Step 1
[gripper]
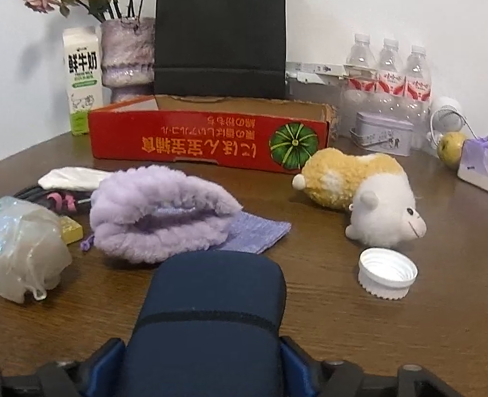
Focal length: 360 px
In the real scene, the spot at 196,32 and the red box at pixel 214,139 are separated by 32.0 centimetres, point to point.
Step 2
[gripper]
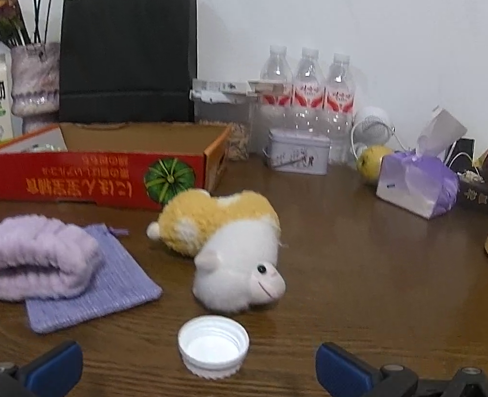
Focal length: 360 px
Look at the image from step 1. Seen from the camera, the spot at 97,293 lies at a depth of 20.6 centimetres.
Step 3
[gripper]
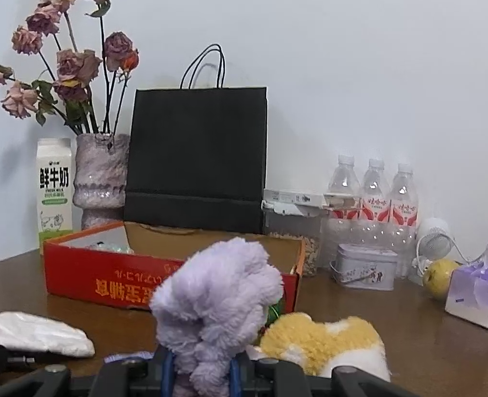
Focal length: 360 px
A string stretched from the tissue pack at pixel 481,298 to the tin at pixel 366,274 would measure 21.0 centimetres.
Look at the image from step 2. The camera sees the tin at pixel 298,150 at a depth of 61.8 centimetres.
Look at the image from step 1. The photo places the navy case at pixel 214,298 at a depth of 14.0 centimetres.
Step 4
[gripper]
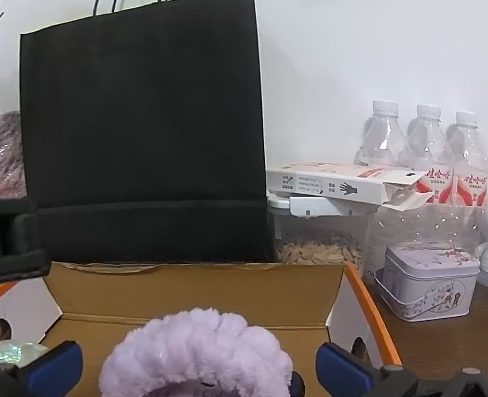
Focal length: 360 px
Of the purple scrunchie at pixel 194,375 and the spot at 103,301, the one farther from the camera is the spot at 103,301.
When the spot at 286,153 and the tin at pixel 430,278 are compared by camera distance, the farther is the spot at 286,153.
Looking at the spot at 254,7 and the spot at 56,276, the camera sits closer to the spot at 254,7.
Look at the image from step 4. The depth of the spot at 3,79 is 42.2 centimetres.
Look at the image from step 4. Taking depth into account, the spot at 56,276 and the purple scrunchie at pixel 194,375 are 27.4 centimetres apart.
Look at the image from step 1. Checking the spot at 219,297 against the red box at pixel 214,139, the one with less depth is the spot at 219,297.
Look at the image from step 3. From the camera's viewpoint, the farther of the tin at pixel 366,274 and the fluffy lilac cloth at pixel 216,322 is the tin.
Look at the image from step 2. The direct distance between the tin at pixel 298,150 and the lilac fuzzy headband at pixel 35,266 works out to 47.9 centimetres.
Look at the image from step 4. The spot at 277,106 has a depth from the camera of 43.7 centimetres.
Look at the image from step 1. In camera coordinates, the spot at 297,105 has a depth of 63.5 centimetres.
